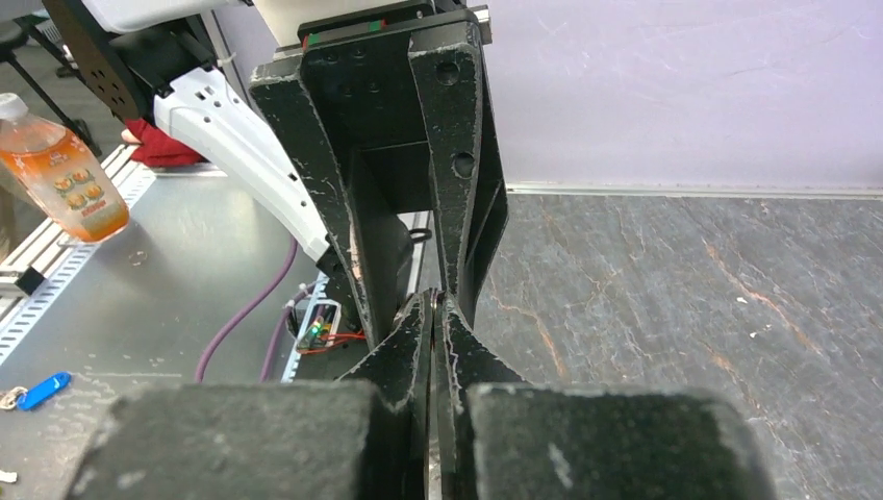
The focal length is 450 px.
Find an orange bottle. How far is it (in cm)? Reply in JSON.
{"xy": [47, 156], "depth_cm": 53.6}
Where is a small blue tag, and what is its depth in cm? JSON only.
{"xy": [56, 382], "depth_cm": 48.3}
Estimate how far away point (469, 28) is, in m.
0.140
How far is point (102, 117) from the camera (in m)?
2.213
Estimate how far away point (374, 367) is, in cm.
8.6
